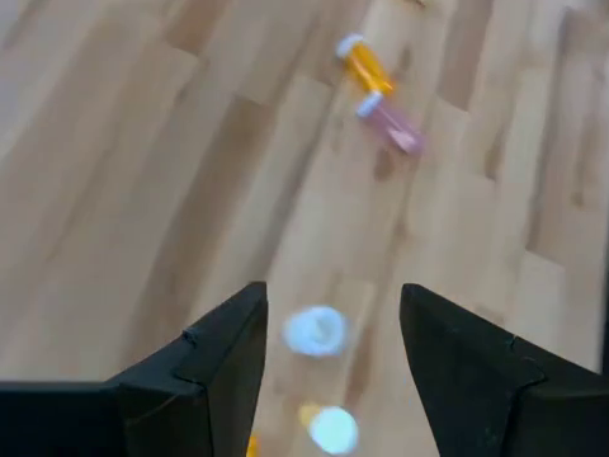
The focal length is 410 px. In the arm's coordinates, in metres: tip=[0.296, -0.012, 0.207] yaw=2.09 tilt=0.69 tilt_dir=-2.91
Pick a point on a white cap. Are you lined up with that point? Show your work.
White cap: at (317, 325)
Where the gripper would land if it went straight down: (254, 341)
Offset right in the picture ≈ 0.040 m
Offset up in the picture ≈ 0.009 m
Picture right, in the arm's axes = (cos(yaw), sin(yaw)) = (cos(2.09), sin(2.09)) = (-0.496, 0.868)
Picture up, in the arm's axes = (-sin(yaw), cos(yaw)) = (-0.868, -0.496)
Move = offset right × picture right + offset up × picture up = 0.040 × (-0.496, 0.868) + 0.009 × (-0.868, -0.496) = (-0.028, 0.030) m
Goal = tip + move = (0.296, -0.012) + (-0.028, 0.030) = (0.268, 0.018) m
Distance to move = √((-0.028)² + 0.030²) = 0.041 m
Lined up (within 0.02 m)? 0.041 ≥ 0.02, so no
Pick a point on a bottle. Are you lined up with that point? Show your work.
Bottle: at (385, 119)
Where the gripper would land if it went straight down: (254, 341)
Offset right in the picture ≈ 0.117 m
Offset up in the picture ≈ 0.206 m
Picture right, in the arm's axes = (cos(yaw), sin(yaw)) = (cos(2.09), sin(2.09)) = (-0.496, 0.868)
Picture up, in the arm's axes = (-sin(yaw), cos(yaw)) = (-0.868, -0.496)
Move = offset right × picture right + offset up × picture up = 0.117 × (-0.496, 0.868) + 0.206 × (-0.868, -0.496) = (-0.237, -0.001) m
Goal = tip + move = (0.296, -0.012) + (-0.237, -0.001) = (0.059, -0.013) m
Distance to move = √((-0.237)² + (-0.001)²) = 0.237 m
Lined up (within 0.02 m)? 0.237 ≥ 0.02, so no
